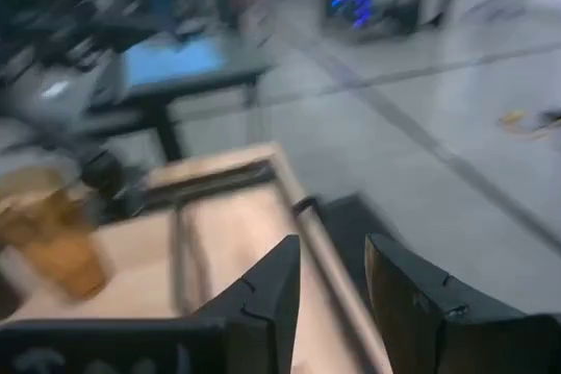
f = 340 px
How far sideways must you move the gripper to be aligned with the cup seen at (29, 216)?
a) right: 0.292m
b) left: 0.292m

b

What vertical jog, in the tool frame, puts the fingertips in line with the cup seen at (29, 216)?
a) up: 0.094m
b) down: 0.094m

b

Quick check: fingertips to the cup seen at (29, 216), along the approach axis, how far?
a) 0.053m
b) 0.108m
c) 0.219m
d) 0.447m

c

